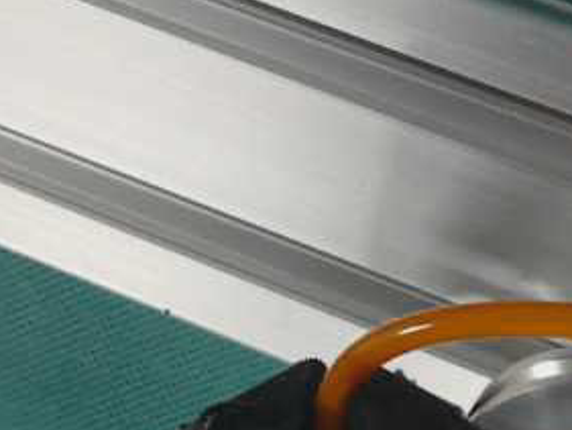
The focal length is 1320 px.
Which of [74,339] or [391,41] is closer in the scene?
[391,41]

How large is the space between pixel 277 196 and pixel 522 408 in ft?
0.164

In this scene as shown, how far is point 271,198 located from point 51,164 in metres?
0.035

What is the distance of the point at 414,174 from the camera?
0.554 feet

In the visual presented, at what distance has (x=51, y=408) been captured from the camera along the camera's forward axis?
22.8cm

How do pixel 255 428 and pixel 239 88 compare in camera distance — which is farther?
pixel 239 88

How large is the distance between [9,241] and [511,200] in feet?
0.240

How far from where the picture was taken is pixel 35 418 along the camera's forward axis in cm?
23.0

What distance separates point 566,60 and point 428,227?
2.8cm

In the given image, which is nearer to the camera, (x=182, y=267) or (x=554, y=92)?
(x=554, y=92)

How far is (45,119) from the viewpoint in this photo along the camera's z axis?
0.183 metres

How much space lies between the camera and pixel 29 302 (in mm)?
224

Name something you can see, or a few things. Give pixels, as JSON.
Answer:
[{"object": "rubber", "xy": [544, 327]}]

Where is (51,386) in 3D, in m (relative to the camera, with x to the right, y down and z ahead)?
(-0.040, 0.029, 0.227)

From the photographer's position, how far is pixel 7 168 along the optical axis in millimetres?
191

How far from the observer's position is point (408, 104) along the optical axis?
0.550 ft

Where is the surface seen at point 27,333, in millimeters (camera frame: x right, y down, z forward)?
(-44, 20, 226)

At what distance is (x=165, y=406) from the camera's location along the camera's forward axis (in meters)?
0.221
